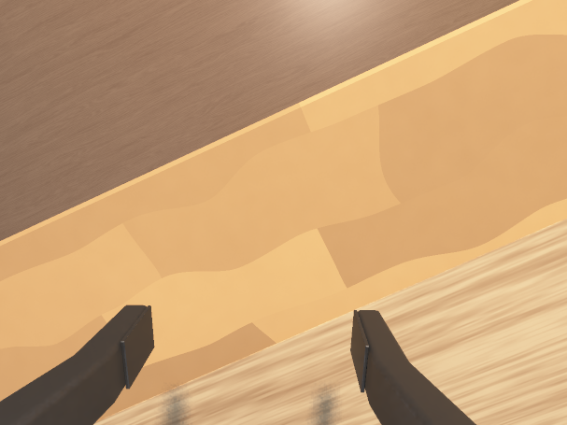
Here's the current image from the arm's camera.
Robot, how far forward along the tool axis is the surface at (168,280) from your fingertips?
Answer:
Approx. 55 mm.
Per the end effector's camera, does it need to go up or down to point at the surface at (62,224)?
Answer:
Up.
Please say if the surface at (62,224) is on the left or right of the tool.
Answer:
Left.
What's the depth to the surface at (62,224)?
Answer:
Approx. 164 mm.
